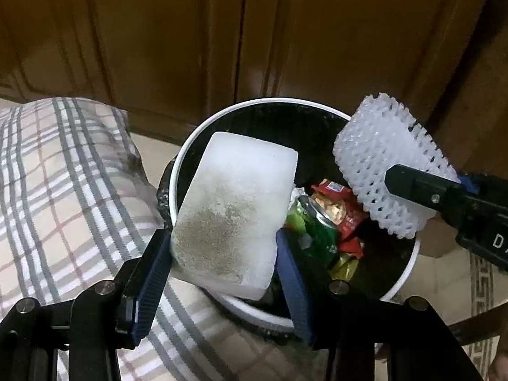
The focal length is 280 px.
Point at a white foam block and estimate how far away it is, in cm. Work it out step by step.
Position in the image: (235, 203)
Opposite edges: (182, 202), (281, 226)
Size in pixels = √((281 − 182)² + (226 − 202)²) = 102 px
True size ≈ 4.5 cm
Distance = focal length × true size / size in pixels = 280 × 4.5 / 102 = 12.4 cm
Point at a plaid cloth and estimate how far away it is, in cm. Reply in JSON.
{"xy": [34, 199], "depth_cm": 20.0}
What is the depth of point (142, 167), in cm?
29.0
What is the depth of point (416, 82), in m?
0.455
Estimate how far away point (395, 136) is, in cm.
15.0
